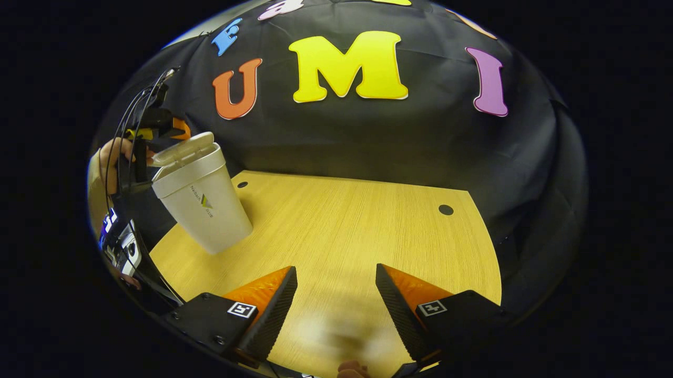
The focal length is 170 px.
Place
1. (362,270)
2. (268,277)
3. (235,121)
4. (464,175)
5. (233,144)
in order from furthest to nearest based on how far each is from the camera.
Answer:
(233,144), (235,121), (464,175), (362,270), (268,277)

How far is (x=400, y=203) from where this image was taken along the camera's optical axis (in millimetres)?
500

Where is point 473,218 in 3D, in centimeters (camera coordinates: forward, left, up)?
(40.2, -43.0, -8.8)

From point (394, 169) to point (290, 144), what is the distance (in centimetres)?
38.8

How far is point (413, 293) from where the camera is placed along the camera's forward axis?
87 mm

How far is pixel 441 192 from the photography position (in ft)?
1.752

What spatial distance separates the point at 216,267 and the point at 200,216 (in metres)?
0.165

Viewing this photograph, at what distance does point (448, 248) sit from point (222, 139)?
3.294ft

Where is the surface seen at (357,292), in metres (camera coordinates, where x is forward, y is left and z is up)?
(0.278, -0.038, -0.219)

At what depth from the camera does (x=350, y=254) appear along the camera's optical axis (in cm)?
35.5

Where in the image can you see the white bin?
(202, 209)

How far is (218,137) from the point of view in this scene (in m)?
0.646

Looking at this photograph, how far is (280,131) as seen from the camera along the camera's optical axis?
0.553 meters

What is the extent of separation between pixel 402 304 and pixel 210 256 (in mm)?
508

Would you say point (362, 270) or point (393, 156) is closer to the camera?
point (362, 270)

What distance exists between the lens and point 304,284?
29.6 centimetres

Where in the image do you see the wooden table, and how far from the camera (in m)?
(342, 226), 0.437 m

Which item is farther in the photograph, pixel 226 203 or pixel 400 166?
pixel 400 166

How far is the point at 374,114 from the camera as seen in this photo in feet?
1.422
